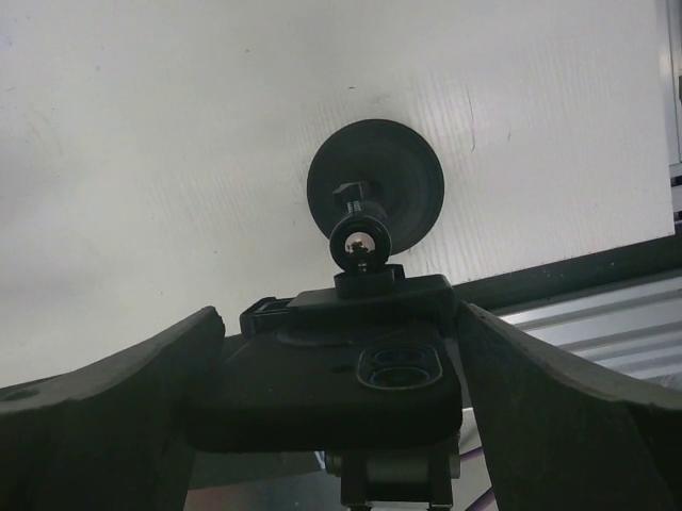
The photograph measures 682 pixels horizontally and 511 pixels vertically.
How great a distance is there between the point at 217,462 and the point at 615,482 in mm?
452

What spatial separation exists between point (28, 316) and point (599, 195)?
0.546m

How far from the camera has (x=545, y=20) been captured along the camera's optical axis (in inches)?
11.76

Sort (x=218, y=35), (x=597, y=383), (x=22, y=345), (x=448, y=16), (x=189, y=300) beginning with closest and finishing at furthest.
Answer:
(x=597, y=383)
(x=448, y=16)
(x=218, y=35)
(x=189, y=300)
(x=22, y=345)

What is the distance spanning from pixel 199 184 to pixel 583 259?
0.334 metres

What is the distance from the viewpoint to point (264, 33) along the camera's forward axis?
0.322 m

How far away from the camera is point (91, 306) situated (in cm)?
41.0

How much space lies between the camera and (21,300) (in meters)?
0.418

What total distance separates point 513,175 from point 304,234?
0.179 metres

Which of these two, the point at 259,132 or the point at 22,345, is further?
the point at 22,345

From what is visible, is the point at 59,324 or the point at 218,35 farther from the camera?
the point at 59,324

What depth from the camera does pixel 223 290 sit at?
38.9 cm

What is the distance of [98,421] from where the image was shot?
73 millimetres

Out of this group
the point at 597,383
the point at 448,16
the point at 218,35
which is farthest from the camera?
the point at 218,35

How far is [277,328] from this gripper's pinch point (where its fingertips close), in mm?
39

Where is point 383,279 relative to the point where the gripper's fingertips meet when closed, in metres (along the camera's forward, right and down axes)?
(0.033, 0.019, -0.010)

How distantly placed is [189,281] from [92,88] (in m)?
0.184

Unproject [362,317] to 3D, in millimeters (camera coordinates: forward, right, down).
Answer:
(170, 8, 23)

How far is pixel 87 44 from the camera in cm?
33.9

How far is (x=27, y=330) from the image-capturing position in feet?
1.402

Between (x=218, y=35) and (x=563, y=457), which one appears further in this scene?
(x=218, y=35)

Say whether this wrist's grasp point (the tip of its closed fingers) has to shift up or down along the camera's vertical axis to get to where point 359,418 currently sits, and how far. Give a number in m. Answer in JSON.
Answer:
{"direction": "down", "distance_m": 0.019}

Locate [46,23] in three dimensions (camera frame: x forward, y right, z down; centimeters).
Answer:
(33.8, -24.3, -19.5)

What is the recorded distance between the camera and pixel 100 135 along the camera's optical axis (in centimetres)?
36.0

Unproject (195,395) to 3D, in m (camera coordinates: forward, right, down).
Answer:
(0.113, -0.040, 0.037)

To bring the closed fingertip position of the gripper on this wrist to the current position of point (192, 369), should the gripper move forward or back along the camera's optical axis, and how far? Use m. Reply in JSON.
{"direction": "back", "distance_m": 0.034}

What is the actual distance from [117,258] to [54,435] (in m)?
0.372
